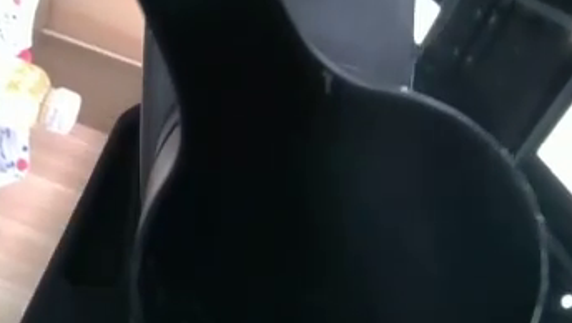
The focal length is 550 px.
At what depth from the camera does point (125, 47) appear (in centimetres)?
85.2

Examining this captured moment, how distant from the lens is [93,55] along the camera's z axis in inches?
32.73

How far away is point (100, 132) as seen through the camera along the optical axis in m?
0.88

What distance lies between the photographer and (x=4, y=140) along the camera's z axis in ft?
1.69
